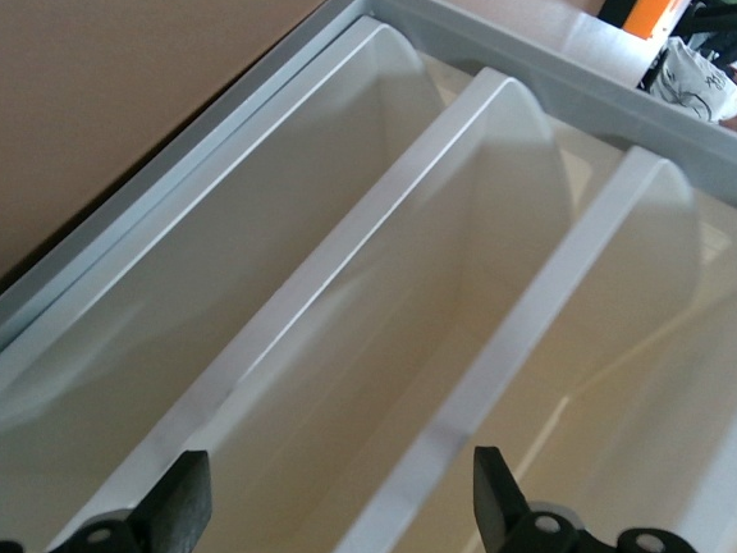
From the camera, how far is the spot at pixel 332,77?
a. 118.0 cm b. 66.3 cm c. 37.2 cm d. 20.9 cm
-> d
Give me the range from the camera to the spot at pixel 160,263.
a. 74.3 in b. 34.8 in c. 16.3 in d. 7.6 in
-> d
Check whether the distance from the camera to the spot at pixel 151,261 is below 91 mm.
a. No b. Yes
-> a
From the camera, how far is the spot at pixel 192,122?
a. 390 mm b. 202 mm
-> b
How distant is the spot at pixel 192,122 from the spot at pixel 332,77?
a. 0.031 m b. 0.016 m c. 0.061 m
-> c
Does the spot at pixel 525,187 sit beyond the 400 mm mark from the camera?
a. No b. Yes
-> a
